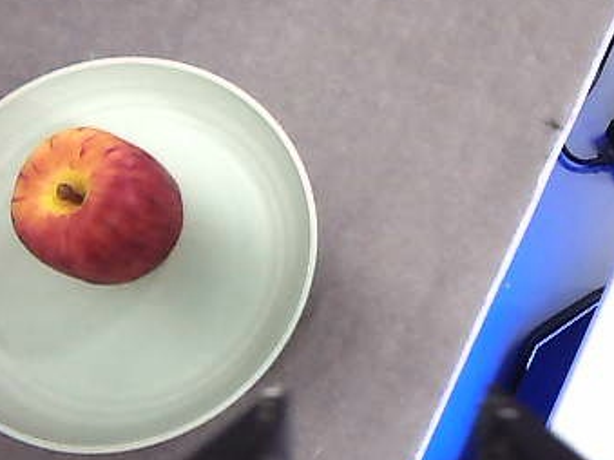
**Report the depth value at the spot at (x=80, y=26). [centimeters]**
Estimated at 47.2 centimeters.

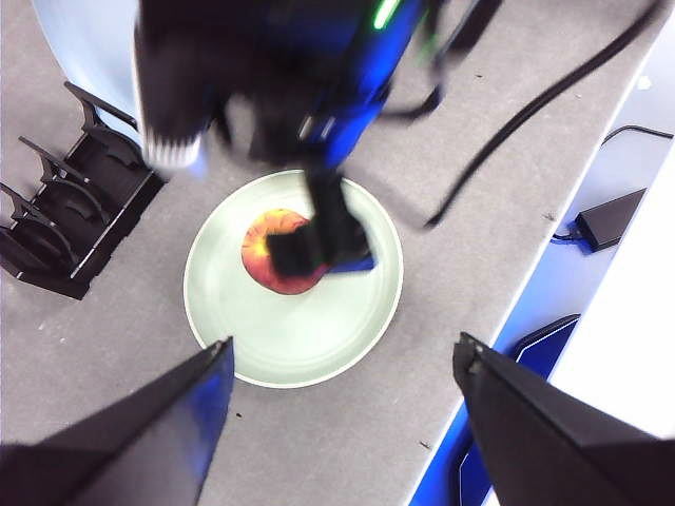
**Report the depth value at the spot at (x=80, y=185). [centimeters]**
Estimated at 49.7 centimeters.

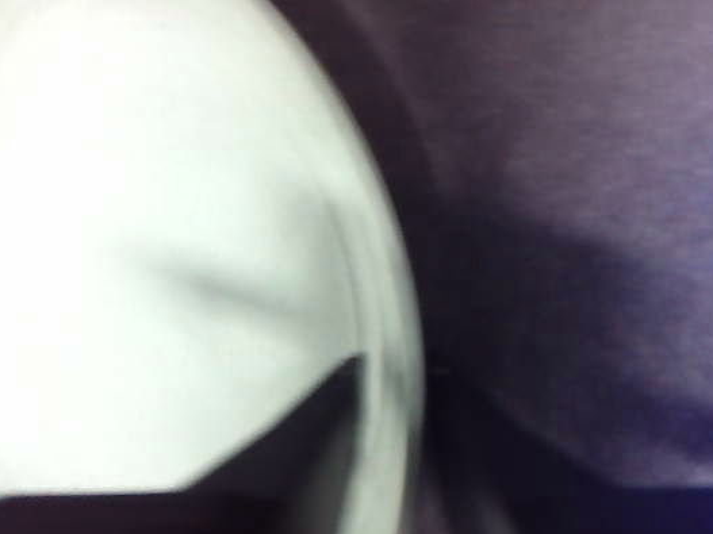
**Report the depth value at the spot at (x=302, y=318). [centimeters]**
Estimated at 13.6 centimeters.

